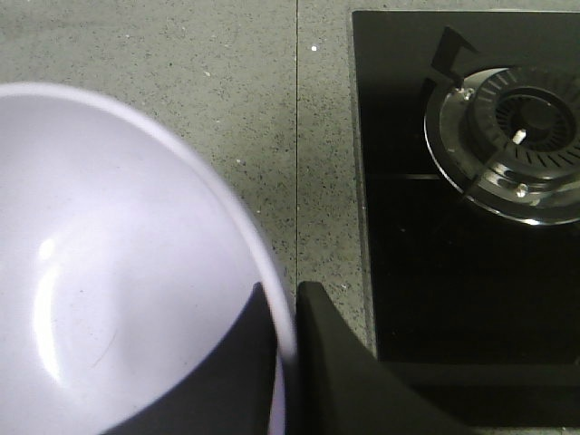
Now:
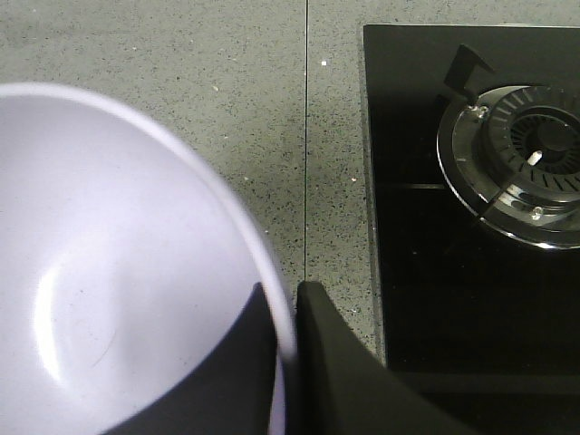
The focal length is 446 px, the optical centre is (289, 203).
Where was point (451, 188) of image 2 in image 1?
[438, 167]
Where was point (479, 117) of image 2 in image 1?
[466, 99]
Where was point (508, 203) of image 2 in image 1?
[494, 181]
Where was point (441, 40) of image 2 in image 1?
[429, 25]
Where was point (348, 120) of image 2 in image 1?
[338, 104]
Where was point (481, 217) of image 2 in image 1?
[467, 195]
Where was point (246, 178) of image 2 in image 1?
[238, 160]
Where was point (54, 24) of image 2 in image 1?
[48, 13]
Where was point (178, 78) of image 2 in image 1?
[171, 64]
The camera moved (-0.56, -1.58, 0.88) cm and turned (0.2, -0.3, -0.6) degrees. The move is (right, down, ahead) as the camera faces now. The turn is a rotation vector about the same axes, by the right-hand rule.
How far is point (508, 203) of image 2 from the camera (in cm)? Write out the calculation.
In image 1: (494, 181)
Lens distortion: small
With the camera's turn undone = (494, 181) rotated by (-0.2, 0.3, 0.6) degrees = (497, 185)
Parallax in y = 185 − 203 = -18 px
Pixels from centre = 185 − 203 = -18 px
Depth = (focal length × move down − pixels from centre × move ahead) / parallax = (446 × (-1.58) − (-18) × 0.88) / (-18) = (-704.68 − (-15.84)) / (-18) = -688.84 / (-18) = 38.3 cm
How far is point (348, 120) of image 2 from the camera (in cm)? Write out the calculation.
In image 1: (338, 104)
Lens distortion: small
With the camera's turn undone = (338, 104) rotated by (-0.2, 0.3, 0.6) degrees = (341, 106)
Parallax in y = 106 − 120 = -14 px
Pixels from centre = 106 − 203 = -97 px
Depth = (focal length × move down − pixels from centre × move ahead) / parallax = (446 × (-1.58) − (-97) × 0.88) / (-14) = (-704.68 − (-85.36)) / (-14) = -619.32 / (-14) = 44.2 cm
